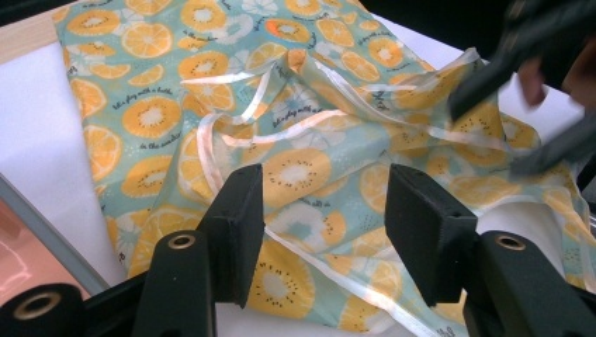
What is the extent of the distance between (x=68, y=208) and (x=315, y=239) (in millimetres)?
168

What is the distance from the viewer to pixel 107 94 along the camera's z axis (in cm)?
25.2

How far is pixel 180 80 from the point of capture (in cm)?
27.2

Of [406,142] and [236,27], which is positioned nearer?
[406,142]

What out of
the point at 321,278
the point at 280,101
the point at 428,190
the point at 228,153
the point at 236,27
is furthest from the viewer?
the point at 236,27

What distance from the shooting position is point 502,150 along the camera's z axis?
0.858ft

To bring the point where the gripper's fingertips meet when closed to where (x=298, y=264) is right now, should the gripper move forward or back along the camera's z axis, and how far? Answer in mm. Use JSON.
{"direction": "forward", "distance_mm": 64}

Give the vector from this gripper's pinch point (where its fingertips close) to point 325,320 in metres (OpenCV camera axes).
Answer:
(0.006, 0.083, 0.064)

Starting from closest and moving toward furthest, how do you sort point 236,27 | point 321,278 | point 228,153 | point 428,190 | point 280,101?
1. point 428,190
2. point 321,278
3. point 228,153
4. point 280,101
5. point 236,27

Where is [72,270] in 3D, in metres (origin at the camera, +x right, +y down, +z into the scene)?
(-0.132, 0.060, 0.177)

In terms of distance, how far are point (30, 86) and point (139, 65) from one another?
0.092 meters

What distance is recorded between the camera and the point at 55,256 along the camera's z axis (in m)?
0.180

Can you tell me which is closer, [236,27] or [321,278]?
[321,278]

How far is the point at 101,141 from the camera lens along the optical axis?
0.226 m

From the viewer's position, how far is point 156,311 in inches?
1.97

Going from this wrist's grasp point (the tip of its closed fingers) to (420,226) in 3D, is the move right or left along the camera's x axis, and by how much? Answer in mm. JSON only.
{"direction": "right", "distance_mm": 22}

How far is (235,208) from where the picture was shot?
0.076 metres

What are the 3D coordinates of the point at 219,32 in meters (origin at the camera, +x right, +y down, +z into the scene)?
(-0.080, -0.142, 0.319)

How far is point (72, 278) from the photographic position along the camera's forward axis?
0.174 metres

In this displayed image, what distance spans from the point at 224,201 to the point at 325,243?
5.47 inches

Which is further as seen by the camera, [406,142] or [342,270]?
[406,142]

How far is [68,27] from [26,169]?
0.504 feet

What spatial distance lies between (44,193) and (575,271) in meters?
0.379

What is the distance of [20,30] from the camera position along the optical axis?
12.22 inches

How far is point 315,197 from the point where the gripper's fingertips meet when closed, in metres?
0.114

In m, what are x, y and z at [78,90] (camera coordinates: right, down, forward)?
(-0.180, -0.064, 0.249)
